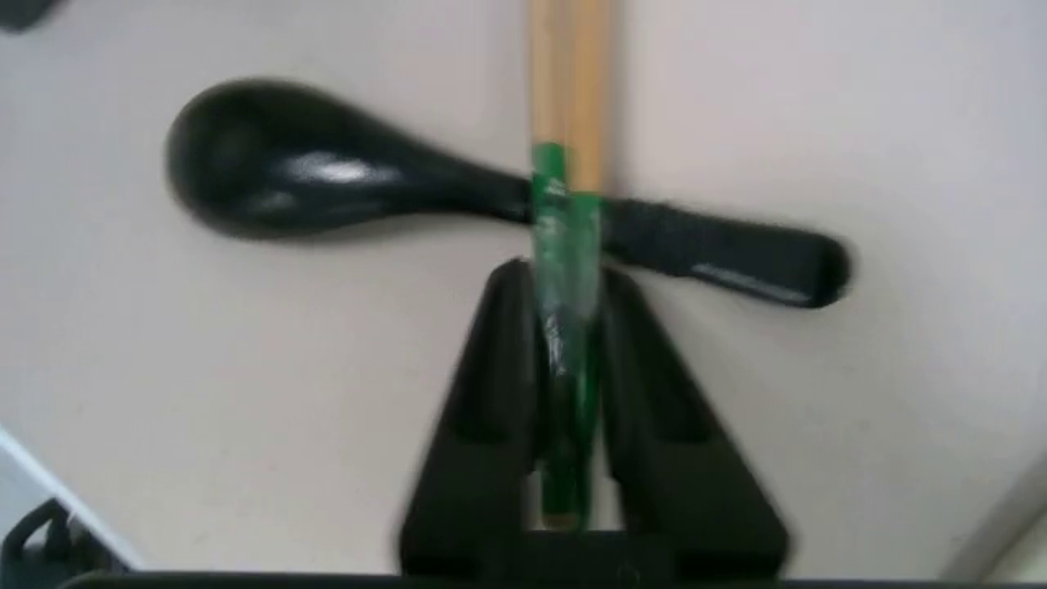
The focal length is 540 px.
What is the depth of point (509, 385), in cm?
9.3
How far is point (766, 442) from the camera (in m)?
0.14
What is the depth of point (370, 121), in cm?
13.7
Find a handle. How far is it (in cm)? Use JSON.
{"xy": [782, 264], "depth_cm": 13.0}
